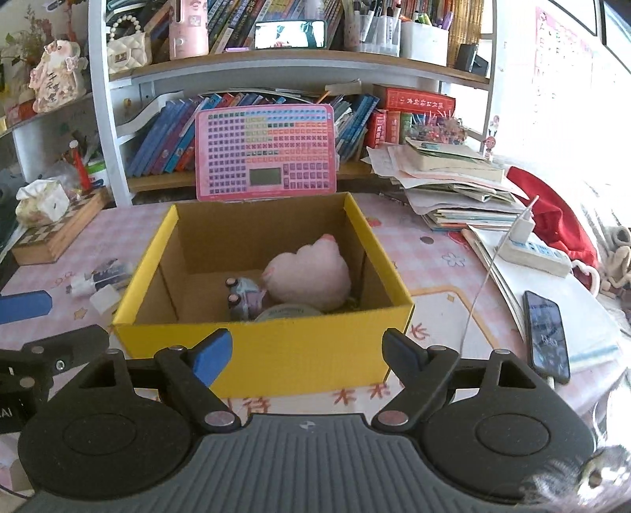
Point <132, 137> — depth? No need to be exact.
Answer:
63 centimeters
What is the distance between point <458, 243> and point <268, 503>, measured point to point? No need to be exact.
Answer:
57 centimeters
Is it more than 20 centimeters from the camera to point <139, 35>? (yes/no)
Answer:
yes
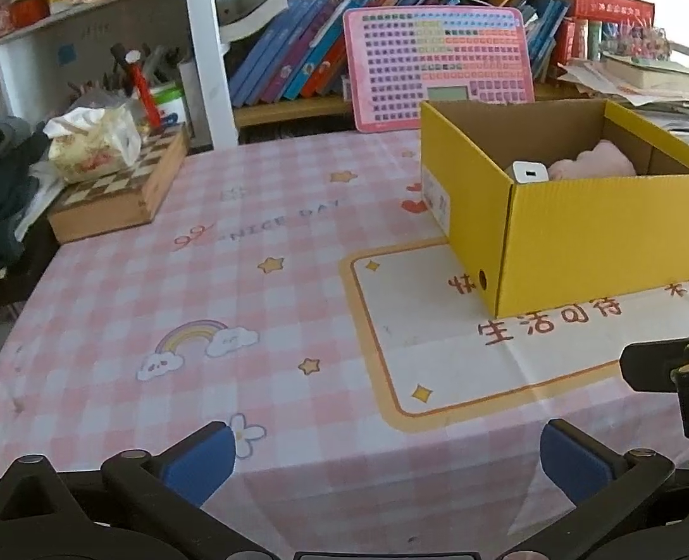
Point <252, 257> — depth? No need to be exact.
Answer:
47 centimeters
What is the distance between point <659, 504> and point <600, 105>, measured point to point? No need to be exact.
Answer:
55 centimeters
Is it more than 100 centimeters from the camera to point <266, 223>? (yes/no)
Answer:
no
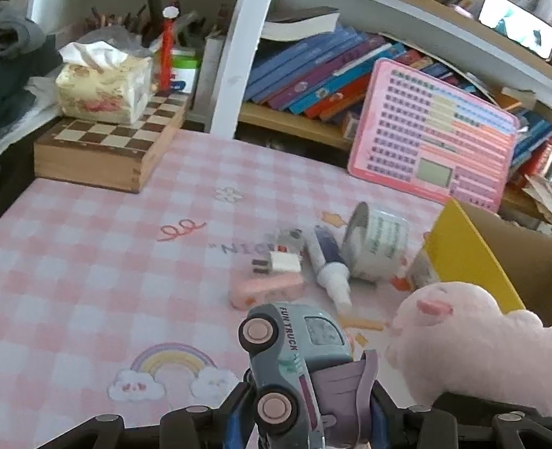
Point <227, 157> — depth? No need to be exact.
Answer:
62 centimeters
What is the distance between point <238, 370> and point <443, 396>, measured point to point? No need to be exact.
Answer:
18 centimeters
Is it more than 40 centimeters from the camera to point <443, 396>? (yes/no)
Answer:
no
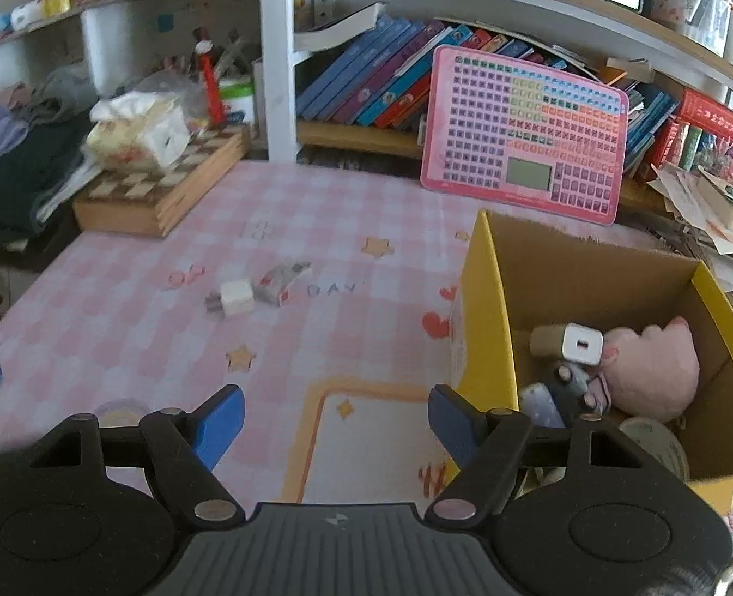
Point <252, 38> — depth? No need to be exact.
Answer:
73 centimeters
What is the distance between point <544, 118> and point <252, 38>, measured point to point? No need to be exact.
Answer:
62 centimeters
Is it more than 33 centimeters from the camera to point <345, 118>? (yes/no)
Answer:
yes
